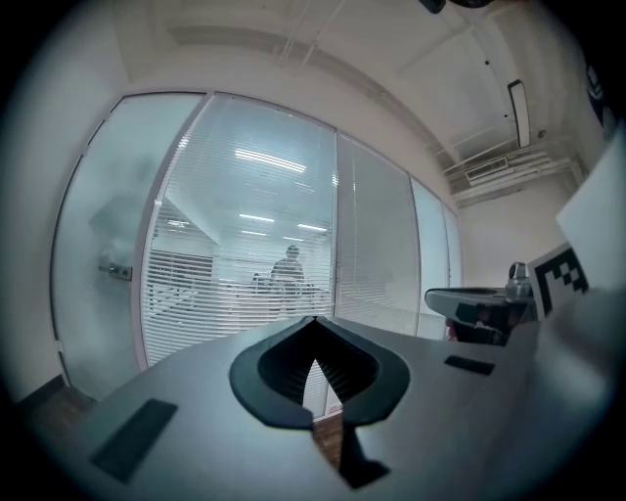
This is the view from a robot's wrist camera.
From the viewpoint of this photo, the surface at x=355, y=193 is 982 mm away.
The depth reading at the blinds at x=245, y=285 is 639 mm.
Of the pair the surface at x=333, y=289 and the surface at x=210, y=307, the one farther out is the surface at x=333, y=289.
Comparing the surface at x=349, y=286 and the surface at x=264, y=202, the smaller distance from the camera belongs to the surface at x=264, y=202.
